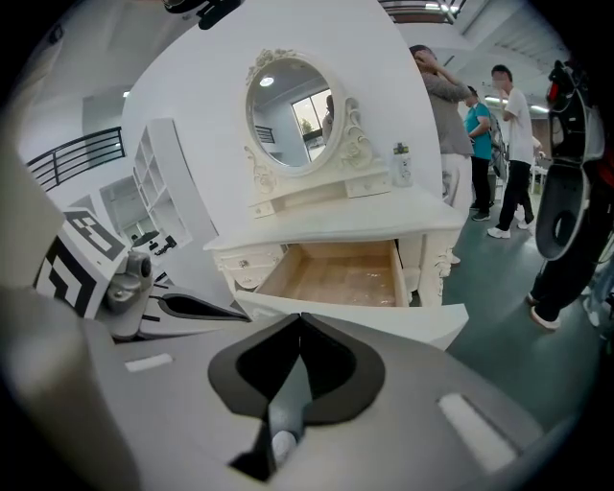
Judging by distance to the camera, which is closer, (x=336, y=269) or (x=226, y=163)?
(x=336, y=269)

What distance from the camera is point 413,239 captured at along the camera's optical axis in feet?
1.019

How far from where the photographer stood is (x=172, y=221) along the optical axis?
3.723 ft

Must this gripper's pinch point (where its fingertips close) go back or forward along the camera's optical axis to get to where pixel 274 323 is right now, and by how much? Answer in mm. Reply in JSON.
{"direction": "back", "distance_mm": 19}

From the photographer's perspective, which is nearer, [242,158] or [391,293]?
[391,293]

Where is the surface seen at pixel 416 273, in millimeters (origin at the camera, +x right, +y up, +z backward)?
(308, -81, -341)

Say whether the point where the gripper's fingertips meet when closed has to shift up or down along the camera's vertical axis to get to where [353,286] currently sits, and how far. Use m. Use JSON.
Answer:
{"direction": "down", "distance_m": 0.052}

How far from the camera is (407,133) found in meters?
0.446

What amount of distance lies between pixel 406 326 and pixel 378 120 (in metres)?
0.721

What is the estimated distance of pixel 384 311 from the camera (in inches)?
6.56

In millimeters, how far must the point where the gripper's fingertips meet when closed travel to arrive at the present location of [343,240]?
259

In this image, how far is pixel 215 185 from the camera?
96.3 centimetres

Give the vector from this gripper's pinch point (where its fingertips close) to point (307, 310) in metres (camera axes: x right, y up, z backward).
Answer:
(0.009, -0.046, -0.101)

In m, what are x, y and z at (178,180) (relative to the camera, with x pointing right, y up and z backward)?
(-1.079, 0.542, -0.930)

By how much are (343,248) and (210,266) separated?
128.1 cm

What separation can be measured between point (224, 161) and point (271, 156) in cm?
37.4

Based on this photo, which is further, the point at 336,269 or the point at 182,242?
the point at 182,242

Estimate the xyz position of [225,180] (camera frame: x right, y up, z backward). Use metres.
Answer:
(-0.568, 0.452, -0.897)

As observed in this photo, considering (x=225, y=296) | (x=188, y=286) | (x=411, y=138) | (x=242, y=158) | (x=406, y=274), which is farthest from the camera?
(x=225, y=296)

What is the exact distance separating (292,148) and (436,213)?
688 millimetres

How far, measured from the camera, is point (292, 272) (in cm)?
45.6

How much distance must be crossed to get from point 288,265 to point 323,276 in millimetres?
115

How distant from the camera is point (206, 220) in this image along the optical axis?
117.5 cm

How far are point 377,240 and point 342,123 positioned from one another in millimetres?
537

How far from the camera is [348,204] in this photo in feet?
1.643

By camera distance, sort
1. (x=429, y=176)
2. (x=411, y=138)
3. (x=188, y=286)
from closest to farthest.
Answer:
(x=411, y=138), (x=429, y=176), (x=188, y=286)

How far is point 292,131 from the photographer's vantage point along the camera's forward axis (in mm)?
614
